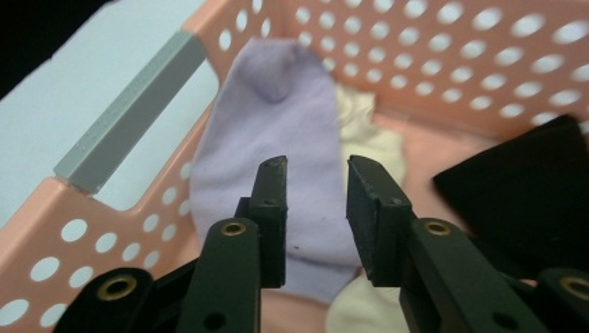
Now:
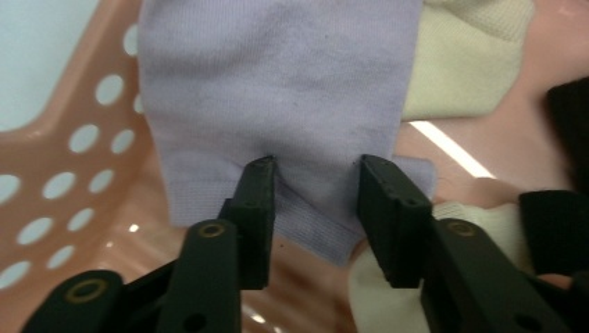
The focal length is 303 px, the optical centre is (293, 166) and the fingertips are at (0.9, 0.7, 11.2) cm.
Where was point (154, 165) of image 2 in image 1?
[190, 250]
